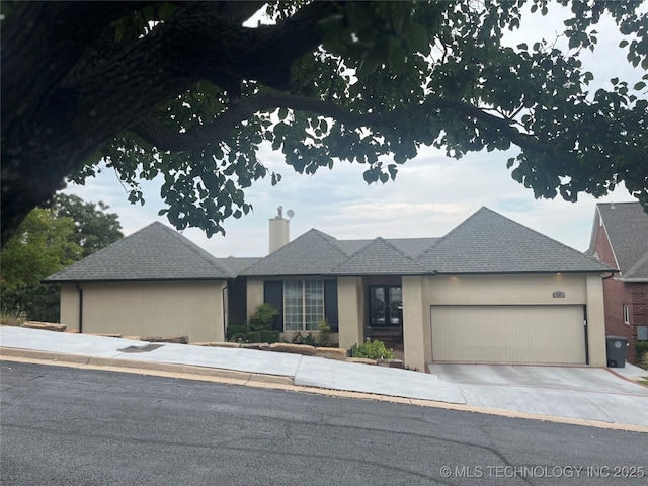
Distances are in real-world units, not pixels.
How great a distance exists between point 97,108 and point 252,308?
59.6 feet

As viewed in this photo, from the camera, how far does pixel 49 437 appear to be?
6.57 metres

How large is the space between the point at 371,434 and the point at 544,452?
8.61ft

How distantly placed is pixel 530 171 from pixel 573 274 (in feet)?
45.1

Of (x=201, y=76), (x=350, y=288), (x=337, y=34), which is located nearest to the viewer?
(x=337, y=34)

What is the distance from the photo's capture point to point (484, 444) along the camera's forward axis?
706 cm

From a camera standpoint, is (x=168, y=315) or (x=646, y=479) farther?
(x=168, y=315)

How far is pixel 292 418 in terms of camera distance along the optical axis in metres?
7.70

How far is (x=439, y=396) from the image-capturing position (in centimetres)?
1012

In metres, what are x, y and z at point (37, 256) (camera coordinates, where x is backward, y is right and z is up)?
(-21.67, -13.61, -0.65)

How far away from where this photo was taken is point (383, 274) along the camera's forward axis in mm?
16453

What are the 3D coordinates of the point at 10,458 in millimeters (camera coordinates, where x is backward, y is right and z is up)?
(-5871, -4039, -2773)

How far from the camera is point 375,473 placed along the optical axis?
229 inches

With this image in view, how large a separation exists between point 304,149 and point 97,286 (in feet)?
50.5

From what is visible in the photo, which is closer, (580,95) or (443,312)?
(580,95)

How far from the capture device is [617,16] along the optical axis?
217 inches

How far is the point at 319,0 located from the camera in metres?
2.57

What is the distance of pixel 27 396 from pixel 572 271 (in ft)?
55.5

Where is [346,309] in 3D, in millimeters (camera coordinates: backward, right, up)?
(-17078, 854, -2487)

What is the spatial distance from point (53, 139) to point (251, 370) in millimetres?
9035

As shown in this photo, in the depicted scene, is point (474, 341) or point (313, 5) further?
point (474, 341)

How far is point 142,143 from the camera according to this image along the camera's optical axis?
216 inches

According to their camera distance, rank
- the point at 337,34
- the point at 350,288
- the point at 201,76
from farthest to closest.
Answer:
the point at 350,288
the point at 201,76
the point at 337,34
